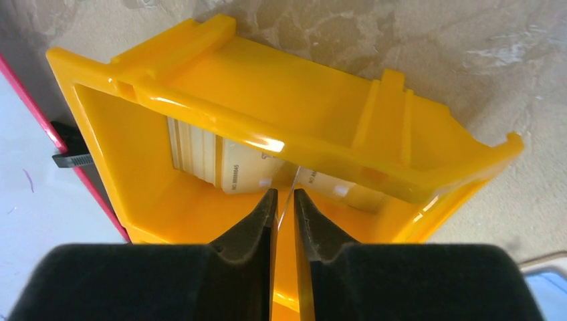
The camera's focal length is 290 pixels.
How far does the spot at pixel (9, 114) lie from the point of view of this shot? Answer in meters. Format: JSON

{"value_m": 0.218}

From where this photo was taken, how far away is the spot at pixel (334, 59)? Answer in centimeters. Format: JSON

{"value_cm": 14.8}

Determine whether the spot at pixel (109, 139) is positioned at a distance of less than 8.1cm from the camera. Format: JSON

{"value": false}

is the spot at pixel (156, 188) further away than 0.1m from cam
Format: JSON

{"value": true}

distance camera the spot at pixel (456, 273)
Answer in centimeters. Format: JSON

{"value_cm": 3.2}

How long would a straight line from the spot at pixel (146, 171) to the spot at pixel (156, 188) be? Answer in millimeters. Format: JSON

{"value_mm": 18}

